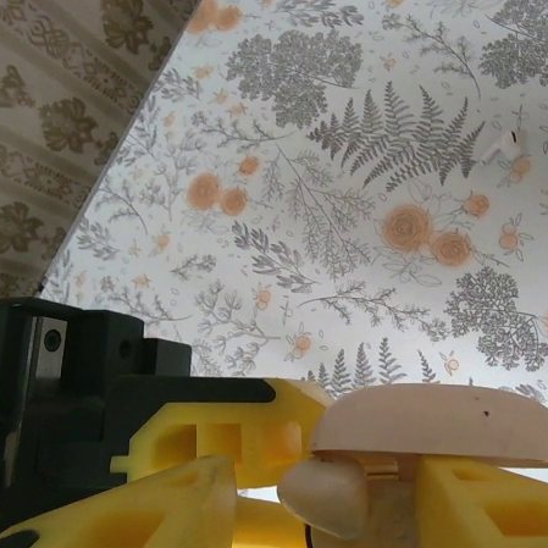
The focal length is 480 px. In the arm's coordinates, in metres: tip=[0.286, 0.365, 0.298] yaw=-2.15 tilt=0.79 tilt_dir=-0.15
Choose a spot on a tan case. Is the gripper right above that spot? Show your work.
Tan case: pixel (449, 427)
Where the gripper would land: (324, 474)
Offset right in the image ~ 0.024 m
Offset up in the image ~ 0.009 m
Image right, in the arm's axes = (cos(yaw), sin(yaw)) = (cos(-2.15), sin(-2.15)) = (-0.547, -0.837)
Image up, in the arm's axes = (-sin(yaw), cos(yaw)) = (0.837, -0.547)
Move = offset right * image right + offset up * image up = 0.024 * (-0.547, -0.837) + 0.009 * (0.837, -0.547) = (-0.006, -0.025) m
New position = tip + move = (0.286, 0.365) + (-0.006, -0.025) = (0.280, 0.340) m
Distance to move = sqrt((-0.006)**2 + (-0.025)**2) = 0.026 m
Lined up (within 0.02 m)? 0.026 >= 0.02, so no
